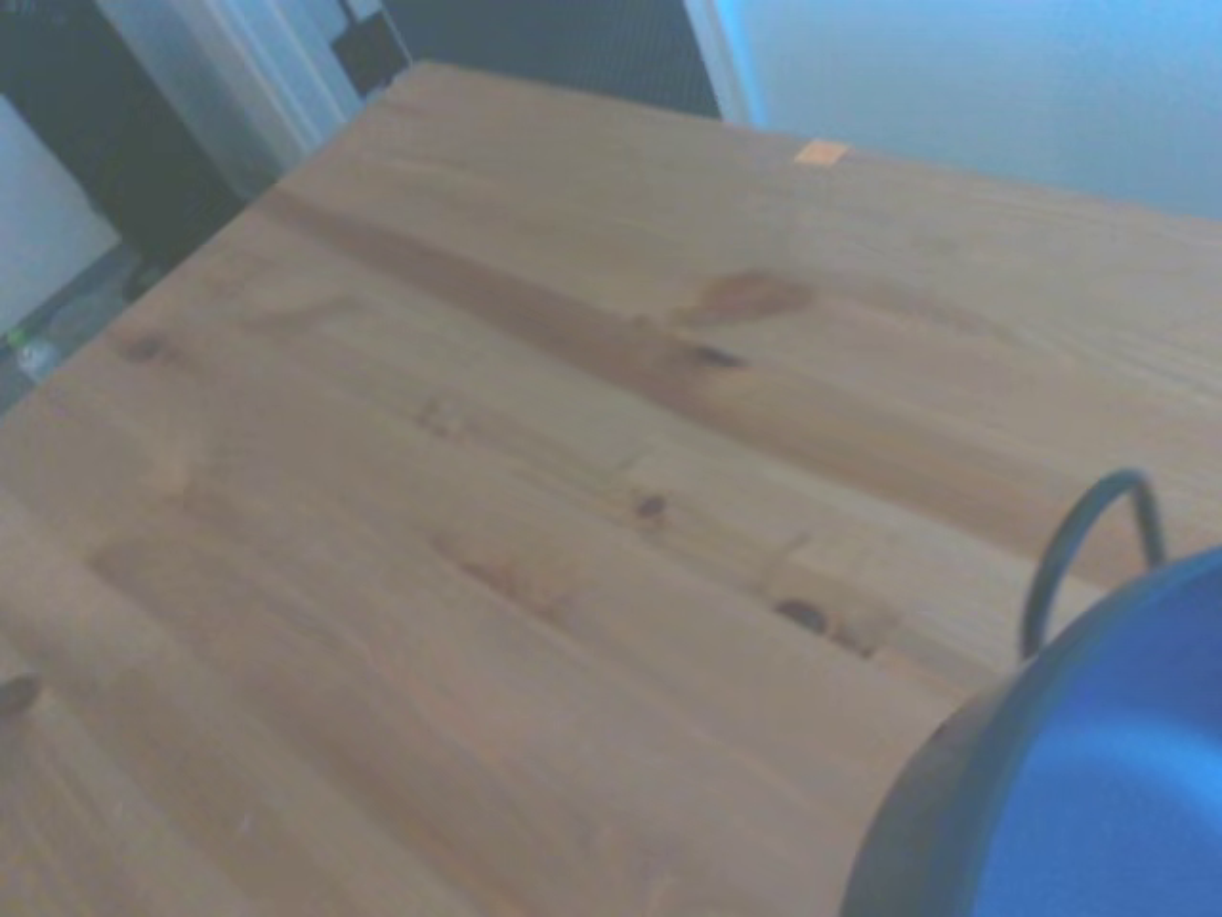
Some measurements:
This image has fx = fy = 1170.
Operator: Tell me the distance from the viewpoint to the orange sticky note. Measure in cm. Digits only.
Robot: 54.2
